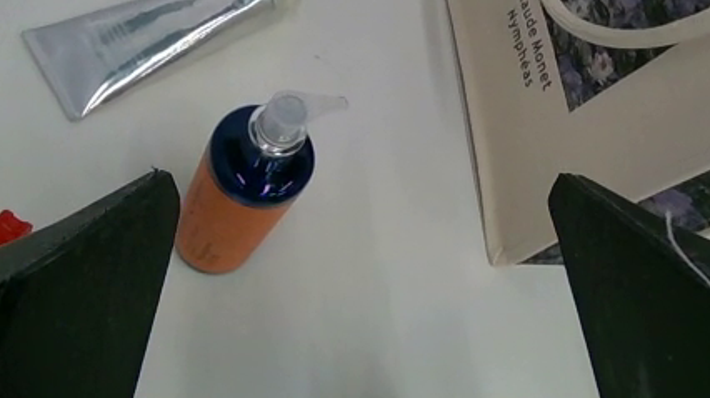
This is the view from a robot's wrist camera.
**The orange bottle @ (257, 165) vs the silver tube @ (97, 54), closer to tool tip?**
the orange bottle

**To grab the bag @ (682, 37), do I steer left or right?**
right

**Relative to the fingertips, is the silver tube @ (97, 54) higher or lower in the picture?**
higher

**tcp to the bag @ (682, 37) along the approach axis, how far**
about 8.1 inches

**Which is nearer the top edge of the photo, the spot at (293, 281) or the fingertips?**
the fingertips

